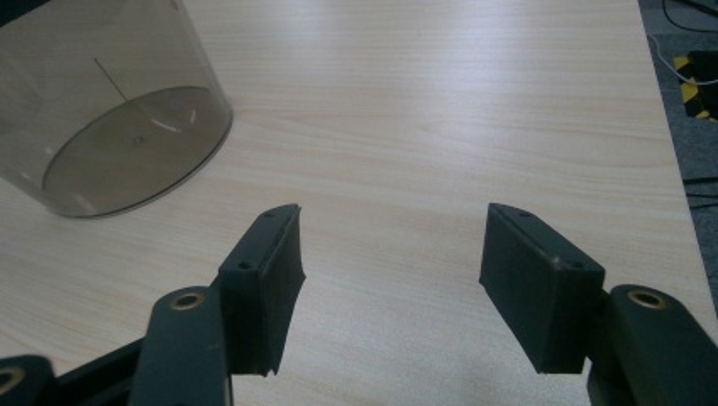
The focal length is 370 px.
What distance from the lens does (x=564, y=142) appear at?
198 millimetres

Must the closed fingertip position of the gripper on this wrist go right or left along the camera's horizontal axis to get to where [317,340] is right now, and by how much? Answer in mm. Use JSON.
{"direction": "left", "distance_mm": 26}

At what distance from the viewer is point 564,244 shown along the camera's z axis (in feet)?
0.249

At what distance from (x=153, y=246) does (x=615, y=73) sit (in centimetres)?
29.4

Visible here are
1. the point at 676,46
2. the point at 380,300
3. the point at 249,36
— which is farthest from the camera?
the point at 676,46

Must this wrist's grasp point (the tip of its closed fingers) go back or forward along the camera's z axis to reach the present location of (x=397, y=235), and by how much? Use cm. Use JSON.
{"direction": "forward", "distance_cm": 6.8}

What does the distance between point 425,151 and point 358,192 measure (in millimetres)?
47

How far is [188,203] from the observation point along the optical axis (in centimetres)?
21.9

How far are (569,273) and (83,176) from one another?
0.784ft

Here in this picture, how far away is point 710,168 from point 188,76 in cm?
122.6

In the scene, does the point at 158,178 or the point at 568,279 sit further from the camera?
the point at 158,178

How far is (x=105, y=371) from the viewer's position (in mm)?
61

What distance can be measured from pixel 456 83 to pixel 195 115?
0.563 feet

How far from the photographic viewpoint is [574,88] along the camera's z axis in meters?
0.225

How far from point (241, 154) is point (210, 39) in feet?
0.667

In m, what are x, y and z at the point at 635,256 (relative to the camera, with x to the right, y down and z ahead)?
(0.116, 0.022, 0.152)

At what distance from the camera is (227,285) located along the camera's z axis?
0.070 metres

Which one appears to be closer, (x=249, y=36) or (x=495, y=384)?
(x=495, y=384)

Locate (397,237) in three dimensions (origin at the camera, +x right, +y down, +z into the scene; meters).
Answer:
(0.019, 0.017, 0.179)

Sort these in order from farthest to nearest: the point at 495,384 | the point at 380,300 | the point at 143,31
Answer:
the point at 143,31 → the point at 380,300 → the point at 495,384

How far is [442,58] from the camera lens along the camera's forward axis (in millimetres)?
273

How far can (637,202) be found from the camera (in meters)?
0.168

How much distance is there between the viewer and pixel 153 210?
0.220 meters

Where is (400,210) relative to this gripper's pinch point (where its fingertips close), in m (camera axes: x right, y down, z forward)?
(0.013, -0.003, 0.077)

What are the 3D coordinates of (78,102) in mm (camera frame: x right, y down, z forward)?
(-142, -51, 185)

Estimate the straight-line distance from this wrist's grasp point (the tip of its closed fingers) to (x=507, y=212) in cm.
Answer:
3.5
